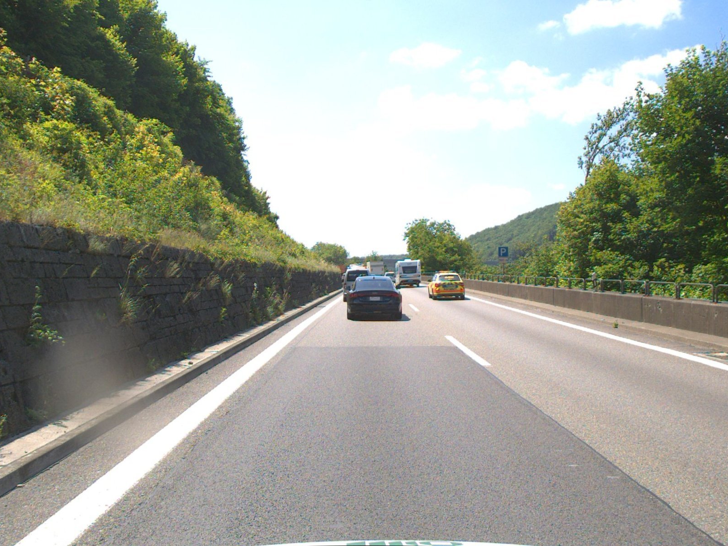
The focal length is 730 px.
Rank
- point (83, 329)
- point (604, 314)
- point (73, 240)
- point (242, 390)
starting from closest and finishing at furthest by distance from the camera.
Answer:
1. point (83, 329)
2. point (73, 240)
3. point (242, 390)
4. point (604, 314)

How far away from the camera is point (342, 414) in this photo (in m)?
8.08

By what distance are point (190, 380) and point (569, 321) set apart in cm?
1565

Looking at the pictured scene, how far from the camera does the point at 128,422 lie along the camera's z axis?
24.7ft

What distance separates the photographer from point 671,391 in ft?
31.8

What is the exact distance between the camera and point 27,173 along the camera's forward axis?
42.3ft

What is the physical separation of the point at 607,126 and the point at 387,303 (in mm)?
31129

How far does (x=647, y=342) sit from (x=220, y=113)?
63.1 m

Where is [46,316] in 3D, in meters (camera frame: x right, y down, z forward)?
(-3.30, 0.43, 7.63)

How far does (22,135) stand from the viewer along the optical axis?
15.4 m

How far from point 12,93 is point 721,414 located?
14628mm

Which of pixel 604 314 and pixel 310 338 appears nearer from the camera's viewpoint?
pixel 310 338

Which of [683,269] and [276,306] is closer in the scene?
[276,306]

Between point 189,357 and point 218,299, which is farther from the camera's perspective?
point 218,299

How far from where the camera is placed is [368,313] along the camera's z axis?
23929 mm

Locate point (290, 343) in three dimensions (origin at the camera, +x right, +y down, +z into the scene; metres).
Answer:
(-1.65, 1.52, 16.51)

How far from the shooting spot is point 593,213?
37618 millimetres

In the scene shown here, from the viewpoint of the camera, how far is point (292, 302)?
98.4ft

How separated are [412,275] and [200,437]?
218ft

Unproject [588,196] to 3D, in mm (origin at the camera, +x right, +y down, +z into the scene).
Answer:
(11658, -3813, 38210)

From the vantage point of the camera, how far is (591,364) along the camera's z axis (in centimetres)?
1275

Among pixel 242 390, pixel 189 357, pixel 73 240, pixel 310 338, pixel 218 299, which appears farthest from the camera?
pixel 310 338

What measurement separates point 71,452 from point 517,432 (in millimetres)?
4069
